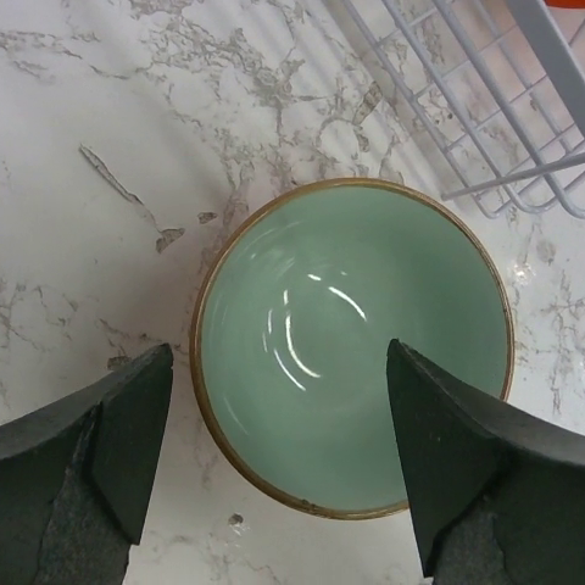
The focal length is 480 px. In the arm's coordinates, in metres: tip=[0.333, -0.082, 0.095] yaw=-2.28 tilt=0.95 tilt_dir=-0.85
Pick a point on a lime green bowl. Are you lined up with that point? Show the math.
Lime green bowl: at (347, 265)
Spot straight below the gripper: (260, 347)
Gap right in the picture ≈ 0.037 m
Gap up in the picture ≈ 0.033 m
Picture right, in the arm's axes = (cos(yaw), sin(yaw)) = (cos(-2.28), sin(-2.28)) = (-0.651, -0.759)
Picture up, in the arm's axes = (-sin(yaw), cos(yaw)) = (0.759, -0.651)
Move = gap right × picture right + gap up × picture up = 0.037 × (-0.651, -0.759) + 0.033 × (0.759, -0.651) = (0.001, -0.050) m
New position = tip + move = (0.333, -0.082) + (0.001, -0.050) = (0.334, -0.132) m
Distance to move = √(0.001² + (-0.050)²) = 0.050 m
Lined up (within 0.02 m)? 0.050 ≥ 0.02, so no
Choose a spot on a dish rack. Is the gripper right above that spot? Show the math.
Dish rack: at (570, 109)
Spot straight below the gripper: (260, 347)
Gap right in the picture ≈ 0.091 m
Gap up in the picture ≈ 0.078 m
Picture right, in the arm's axes = (cos(yaw), sin(yaw)) = (cos(-2.28), sin(-2.28)) = (-0.651, -0.759)
Picture up, in the arm's axes = (-sin(yaw), cos(yaw)) = (0.759, -0.651)
Move = gap right × picture right + gap up × picture up = 0.091 × (-0.651, -0.759) + 0.078 × (0.759, -0.651) = (0.000, -0.120) m
New position = tip + move = (0.333, -0.082) + (0.000, -0.120) = (0.333, -0.202) m
Distance to move = √(0.000² + (-0.120)²) = 0.120 m
Lined up (within 0.02 m)? 0.120 ≥ 0.02, so no
